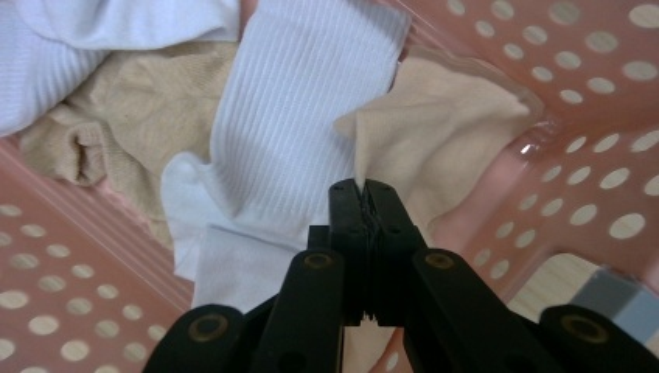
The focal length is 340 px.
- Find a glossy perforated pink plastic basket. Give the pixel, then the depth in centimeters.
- (591, 101), 13.1 centimeters
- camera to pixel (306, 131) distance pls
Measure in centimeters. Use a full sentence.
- In camera coordinates, pixel (306, 131) has a depth of 15.1 centimeters.
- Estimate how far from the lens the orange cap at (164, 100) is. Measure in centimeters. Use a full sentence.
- This photo doesn't show any orange cap.
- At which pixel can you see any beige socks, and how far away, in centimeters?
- (132, 109), 15.2 centimeters
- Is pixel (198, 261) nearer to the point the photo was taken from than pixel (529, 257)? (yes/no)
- No.
